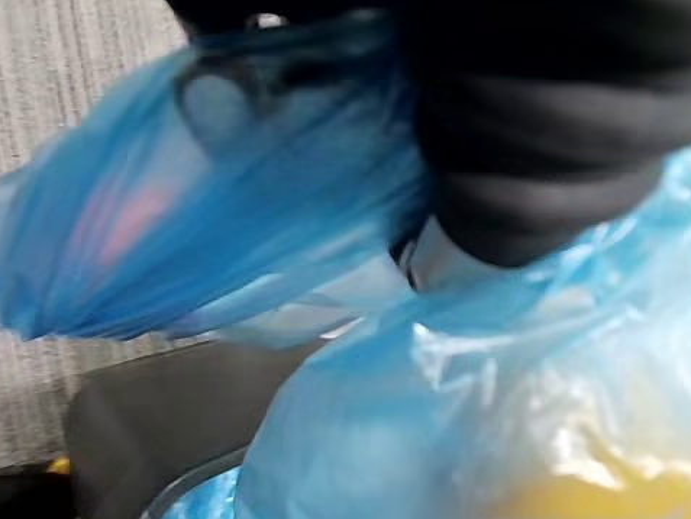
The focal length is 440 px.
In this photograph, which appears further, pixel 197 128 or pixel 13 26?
pixel 13 26

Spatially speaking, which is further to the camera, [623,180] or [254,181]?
[254,181]

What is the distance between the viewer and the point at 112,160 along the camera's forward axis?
8.3 centimetres

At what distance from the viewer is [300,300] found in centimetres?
9.4

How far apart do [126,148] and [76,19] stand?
56.1 cm

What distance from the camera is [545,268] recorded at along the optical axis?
0.473ft

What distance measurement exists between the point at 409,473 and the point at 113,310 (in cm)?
11.1

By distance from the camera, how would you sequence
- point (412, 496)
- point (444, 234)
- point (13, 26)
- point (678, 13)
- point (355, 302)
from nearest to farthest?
point (678, 13), point (444, 234), point (355, 302), point (412, 496), point (13, 26)

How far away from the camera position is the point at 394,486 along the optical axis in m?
0.152

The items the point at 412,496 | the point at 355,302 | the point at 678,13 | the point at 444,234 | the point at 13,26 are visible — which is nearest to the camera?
the point at 678,13

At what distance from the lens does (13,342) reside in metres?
0.480

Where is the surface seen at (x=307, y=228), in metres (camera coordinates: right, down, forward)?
(-0.007, -0.006, 0.083)

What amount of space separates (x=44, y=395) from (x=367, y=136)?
1.829 feet

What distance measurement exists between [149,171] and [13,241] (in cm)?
3.3

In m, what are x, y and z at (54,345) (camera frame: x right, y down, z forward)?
(-0.315, 0.093, 0.500)

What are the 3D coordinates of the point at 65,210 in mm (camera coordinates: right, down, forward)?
(-55, -10, 90)

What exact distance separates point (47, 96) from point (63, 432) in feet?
1.203

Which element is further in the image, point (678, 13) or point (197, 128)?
point (197, 128)

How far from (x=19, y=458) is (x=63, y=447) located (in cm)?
3.8

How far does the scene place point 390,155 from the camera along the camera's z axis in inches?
2.97

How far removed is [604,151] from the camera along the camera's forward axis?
0.047m

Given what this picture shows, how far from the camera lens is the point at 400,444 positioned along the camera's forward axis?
0.152 metres

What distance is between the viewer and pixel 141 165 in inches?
3.19
